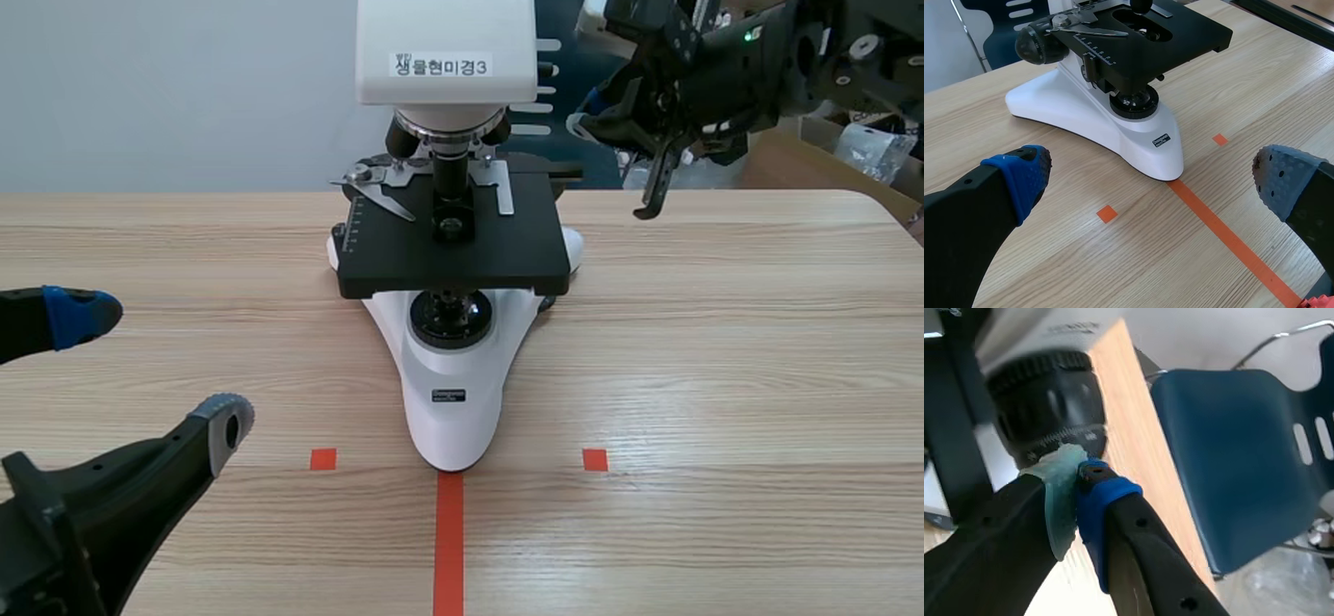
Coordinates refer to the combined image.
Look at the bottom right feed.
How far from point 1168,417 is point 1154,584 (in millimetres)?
778

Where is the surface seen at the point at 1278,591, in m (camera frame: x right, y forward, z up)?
(0.553, 1.519, -0.481)

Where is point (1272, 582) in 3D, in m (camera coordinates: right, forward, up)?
(0.525, 1.496, -0.443)

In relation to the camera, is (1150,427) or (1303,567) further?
(1303,567)

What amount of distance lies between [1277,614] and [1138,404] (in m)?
1.412

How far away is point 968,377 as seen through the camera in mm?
126

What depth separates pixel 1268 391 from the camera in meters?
1.051

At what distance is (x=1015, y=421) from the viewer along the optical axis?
0.178m

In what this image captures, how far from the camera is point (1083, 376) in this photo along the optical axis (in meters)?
0.186

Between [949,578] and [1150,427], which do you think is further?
[1150,427]

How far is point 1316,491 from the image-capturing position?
1066 mm

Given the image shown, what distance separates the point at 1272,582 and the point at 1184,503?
1248mm

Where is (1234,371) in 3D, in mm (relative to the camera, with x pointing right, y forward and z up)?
(255, 996, 218)

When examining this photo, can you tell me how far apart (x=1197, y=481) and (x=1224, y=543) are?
5.67 inches

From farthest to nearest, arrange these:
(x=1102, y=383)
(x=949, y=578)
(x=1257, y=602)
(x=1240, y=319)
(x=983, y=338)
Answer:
(x=1257, y=602)
(x=1240, y=319)
(x=1102, y=383)
(x=983, y=338)
(x=949, y=578)

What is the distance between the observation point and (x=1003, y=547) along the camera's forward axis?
0.085 m

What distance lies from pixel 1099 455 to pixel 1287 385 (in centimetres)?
105.5

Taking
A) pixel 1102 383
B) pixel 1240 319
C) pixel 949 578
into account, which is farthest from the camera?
pixel 1240 319

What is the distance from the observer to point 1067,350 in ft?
0.604

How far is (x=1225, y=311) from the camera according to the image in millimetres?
1076

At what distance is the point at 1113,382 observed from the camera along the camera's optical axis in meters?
0.389

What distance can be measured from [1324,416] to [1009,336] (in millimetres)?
1005
